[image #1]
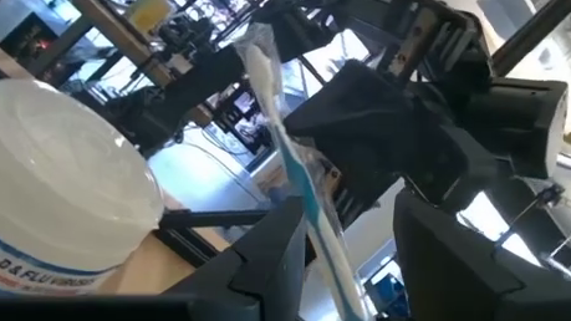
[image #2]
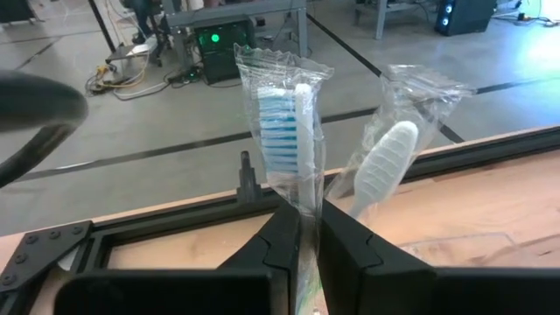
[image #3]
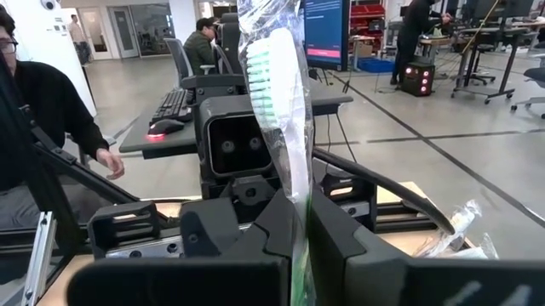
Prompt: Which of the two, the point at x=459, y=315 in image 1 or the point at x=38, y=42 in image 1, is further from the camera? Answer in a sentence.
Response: The point at x=38, y=42 in image 1 sits farther back.

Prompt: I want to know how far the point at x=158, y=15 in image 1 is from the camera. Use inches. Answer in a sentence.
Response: It's about 75.8 inches away.

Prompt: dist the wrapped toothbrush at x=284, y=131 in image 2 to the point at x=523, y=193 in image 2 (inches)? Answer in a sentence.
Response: My estimate is 12.9 inches.

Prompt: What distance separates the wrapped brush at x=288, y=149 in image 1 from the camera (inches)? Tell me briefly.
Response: 8.6 inches.

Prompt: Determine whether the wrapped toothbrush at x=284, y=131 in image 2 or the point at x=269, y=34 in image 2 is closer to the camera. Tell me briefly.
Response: The wrapped toothbrush at x=284, y=131 in image 2, it seems.

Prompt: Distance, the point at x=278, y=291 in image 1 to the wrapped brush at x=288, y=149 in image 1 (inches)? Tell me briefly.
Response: Looks like 6.0 inches.

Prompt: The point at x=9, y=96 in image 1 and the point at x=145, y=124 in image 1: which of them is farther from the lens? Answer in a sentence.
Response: The point at x=145, y=124 in image 1 is farther.

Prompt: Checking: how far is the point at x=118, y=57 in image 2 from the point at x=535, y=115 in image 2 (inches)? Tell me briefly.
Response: ~149.5 inches

